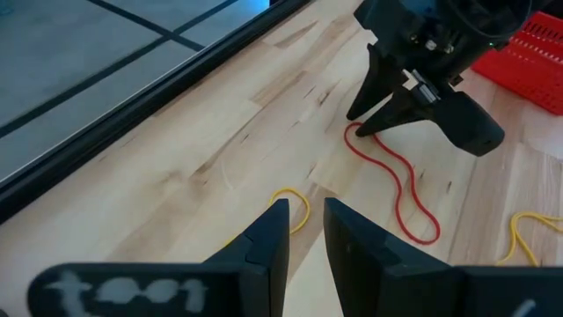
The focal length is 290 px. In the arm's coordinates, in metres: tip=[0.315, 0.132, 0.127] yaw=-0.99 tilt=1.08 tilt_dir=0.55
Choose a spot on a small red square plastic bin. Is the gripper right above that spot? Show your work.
Small red square plastic bin: pixel (522, 67)
Where the gripper would land: (288, 307)
Gap right in the picture ≈ 0.287 m
Gap up in the picture ≈ 0.258 m
Picture right, in the arm's axes = (cos(yaw), sin(yaw)) = (cos(-0.99), sin(-0.99)) = (0.549, -0.836)
Picture up, in the arm's axes = (-sin(yaw), cos(yaw)) = (0.836, 0.549)
Move = gap right × picture right + gap up × picture up = 0.287 × (0.549, -0.836) + 0.258 × (0.836, 0.549) = (0.373, -0.098) m
Goal = tip + move = (0.315, 0.132) + (0.373, -0.098) = (0.688, 0.034) m
Distance to move = √(0.373² + (-0.098)²) = 0.386 m
Lined up (within 0.02 m)? 0.386 ≥ 0.02, so no
